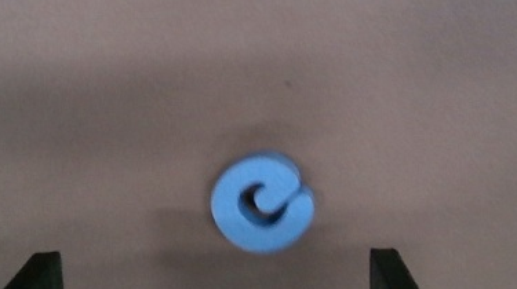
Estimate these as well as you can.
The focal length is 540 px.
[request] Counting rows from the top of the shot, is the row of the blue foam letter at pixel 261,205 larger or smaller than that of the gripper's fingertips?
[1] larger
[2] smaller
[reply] 2
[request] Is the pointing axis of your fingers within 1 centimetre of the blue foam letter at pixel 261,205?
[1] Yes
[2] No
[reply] 2
